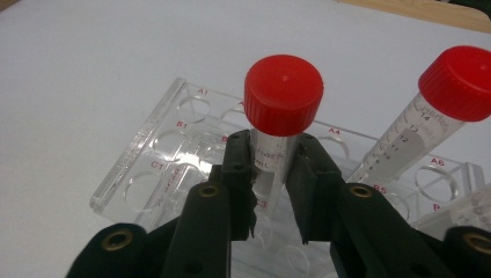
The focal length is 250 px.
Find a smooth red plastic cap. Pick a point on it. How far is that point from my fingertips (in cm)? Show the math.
Where the fingertips would meet: pixel (265, 153), depth ≈ 11.2 cm
Smooth red plastic cap: pixel (284, 80), depth ≈ 5.7 cm
Ahead = object depth - fingertip depth = 5.7 - 11.2 = -5.5 cm
Right of the fingertips ≈ 0.0 cm
Down from the fingertips ≈ -2.0 cm
Straight-line distance = sqrt(ahead^2 + right^2 + down^2) = sqrt((-5.5)^2 + 0.0^2 + (-2.0)^2) = 5.9 cm
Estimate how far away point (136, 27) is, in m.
0.279
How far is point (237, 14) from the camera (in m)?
0.296
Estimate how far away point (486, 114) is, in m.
0.068
